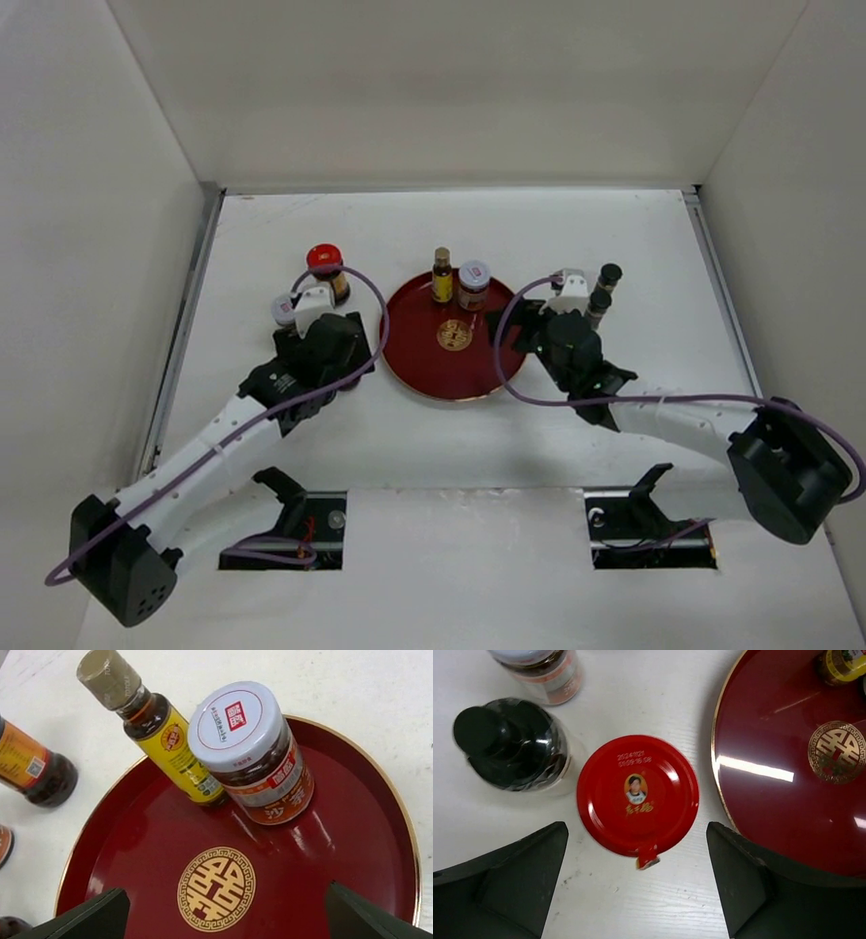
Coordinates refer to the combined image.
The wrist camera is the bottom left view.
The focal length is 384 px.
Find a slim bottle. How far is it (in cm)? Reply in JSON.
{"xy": [158, 725], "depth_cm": 25.2}
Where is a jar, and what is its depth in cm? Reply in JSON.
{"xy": [251, 754], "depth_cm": 22.5}
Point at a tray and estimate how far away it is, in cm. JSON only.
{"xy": [383, 827], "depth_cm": 26.9}
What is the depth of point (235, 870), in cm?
30.7
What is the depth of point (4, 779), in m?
0.39
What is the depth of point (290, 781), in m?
0.26
